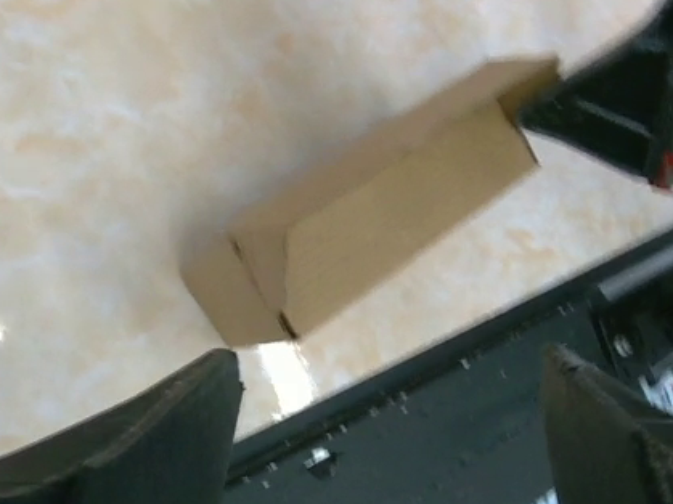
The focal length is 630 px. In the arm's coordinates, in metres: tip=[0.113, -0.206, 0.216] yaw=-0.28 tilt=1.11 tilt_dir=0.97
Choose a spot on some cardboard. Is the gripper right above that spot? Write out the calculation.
Cardboard: pixel (304, 252)
Where the gripper would land: (177, 371)
Error right in the image ≈ 0.029 m
Error up in the image ≈ 0.050 m
Image right, in the arm's axes = (cos(yaw), sin(yaw)) = (cos(-0.28), sin(-0.28)) = (0.961, -0.276)
Image up, in the arm's axes = (-sin(yaw), cos(yaw)) = (0.276, 0.961)
Move = error right × image right + error up × image up = 0.029 × (0.961, -0.276) + 0.050 × (0.276, 0.961) = (0.042, 0.040) m
Target = tip + move = (0.113, -0.206) + (0.042, 0.040) = (0.155, -0.166) m
Length of the move = √(0.042² + 0.040²) = 0.058 m
Lined up (within 0.02 m)? 0.058 ≥ 0.02, so no
